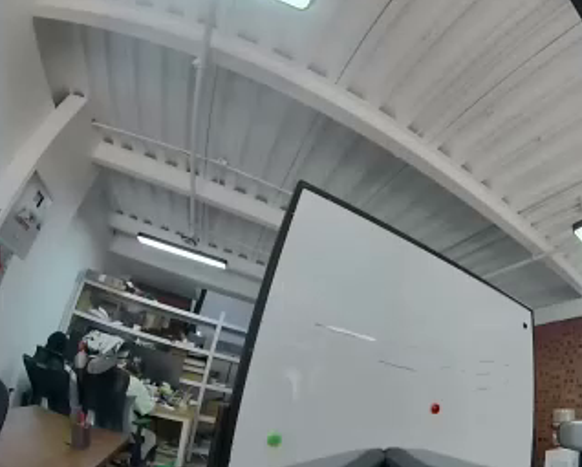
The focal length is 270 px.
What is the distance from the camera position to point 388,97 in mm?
2028

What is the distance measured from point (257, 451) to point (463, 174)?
2548mm

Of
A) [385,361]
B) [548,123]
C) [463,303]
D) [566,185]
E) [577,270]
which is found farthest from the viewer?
[577,270]

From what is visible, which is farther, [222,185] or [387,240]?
[222,185]

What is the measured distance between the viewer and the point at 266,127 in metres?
2.668

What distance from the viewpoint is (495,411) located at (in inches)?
29.48

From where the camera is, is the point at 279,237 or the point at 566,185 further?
the point at 566,185

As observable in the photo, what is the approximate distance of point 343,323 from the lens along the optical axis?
754 mm

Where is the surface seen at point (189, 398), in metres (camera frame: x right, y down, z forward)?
(-1.448, 2.010, 3.283)

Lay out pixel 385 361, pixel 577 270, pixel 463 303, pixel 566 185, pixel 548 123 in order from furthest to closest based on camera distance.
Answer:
pixel 577 270
pixel 566 185
pixel 548 123
pixel 463 303
pixel 385 361

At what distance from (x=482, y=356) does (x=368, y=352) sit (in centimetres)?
57.8

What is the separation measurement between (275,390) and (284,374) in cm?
4.7

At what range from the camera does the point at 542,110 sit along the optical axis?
1.509 meters

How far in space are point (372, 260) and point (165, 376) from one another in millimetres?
3868

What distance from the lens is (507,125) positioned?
174.7 cm

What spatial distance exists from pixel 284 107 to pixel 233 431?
94.83 inches

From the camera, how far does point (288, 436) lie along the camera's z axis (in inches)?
22.49

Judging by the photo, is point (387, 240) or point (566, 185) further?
point (566, 185)

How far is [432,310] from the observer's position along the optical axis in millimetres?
873

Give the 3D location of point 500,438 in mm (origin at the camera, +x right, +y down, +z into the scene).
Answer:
(823, 831, 695)

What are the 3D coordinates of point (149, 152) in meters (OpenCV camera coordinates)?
(-1.687, -0.981, 3.429)

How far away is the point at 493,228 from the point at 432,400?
2.743 metres

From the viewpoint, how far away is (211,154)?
317.2 cm
